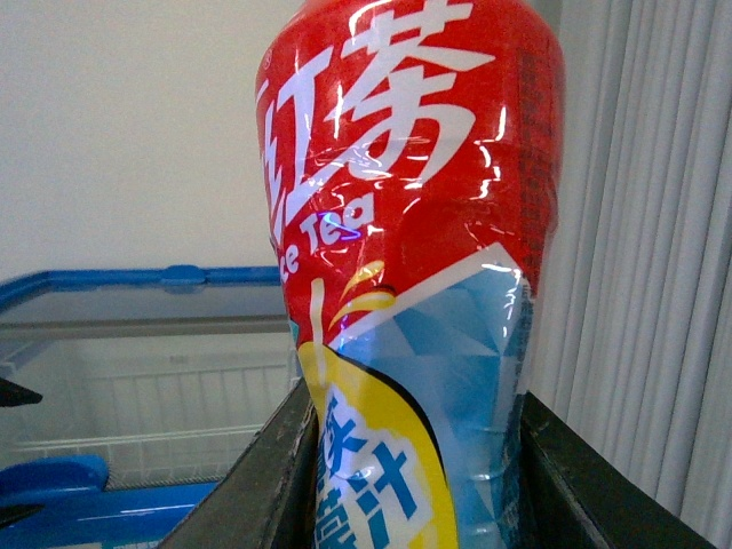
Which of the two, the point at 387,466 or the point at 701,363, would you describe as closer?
the point at 387,466

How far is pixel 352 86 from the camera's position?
0.234 feet

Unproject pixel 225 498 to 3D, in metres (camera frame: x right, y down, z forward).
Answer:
(-0.020, 0.030, 0.063)

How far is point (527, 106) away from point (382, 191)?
1.04 inches

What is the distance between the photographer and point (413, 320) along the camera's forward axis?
6.5 centimetres

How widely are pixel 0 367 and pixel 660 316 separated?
36.04 inches

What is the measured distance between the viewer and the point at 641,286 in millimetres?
568

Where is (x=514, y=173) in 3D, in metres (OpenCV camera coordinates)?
(0.022, -0.016, 0.068)

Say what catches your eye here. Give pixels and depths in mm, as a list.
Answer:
- drink bottle (412, 228): 66 mm

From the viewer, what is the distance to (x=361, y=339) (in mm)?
66

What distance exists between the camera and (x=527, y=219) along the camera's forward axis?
0.068 metres

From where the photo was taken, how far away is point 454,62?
0.226ft

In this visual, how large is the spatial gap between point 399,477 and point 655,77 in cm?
63.8

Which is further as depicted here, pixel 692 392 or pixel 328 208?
pixel 692 392

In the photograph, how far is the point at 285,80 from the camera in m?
0.077

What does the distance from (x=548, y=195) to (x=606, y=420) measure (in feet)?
2.242

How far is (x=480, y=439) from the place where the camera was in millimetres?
67
